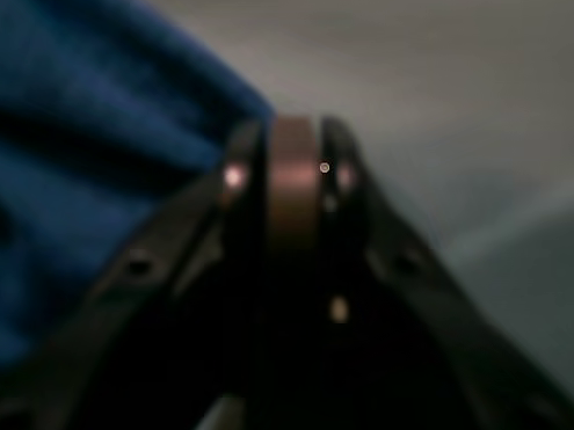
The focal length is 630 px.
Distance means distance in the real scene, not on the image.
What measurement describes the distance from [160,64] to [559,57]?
0.071 meters

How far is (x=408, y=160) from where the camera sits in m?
0.109

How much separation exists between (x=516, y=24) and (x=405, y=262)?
54mm

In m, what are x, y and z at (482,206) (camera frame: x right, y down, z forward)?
(0.032, -0.001, 0.104)

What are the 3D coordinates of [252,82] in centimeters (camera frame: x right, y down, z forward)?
(-0.6, -2.4, 11.8)

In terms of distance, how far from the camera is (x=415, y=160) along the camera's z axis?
0.355ft

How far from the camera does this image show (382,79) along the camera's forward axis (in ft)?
0.372

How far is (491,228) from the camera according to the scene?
102 millimetres

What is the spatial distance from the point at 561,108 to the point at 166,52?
0.071 metres

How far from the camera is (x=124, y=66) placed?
0.399ft

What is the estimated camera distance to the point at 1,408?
63mm

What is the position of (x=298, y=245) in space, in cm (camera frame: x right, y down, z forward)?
(0.2, 0.5, 9.4)

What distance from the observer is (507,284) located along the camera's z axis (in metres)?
0.099

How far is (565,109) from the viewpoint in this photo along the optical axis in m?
0.105

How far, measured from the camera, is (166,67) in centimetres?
11.9
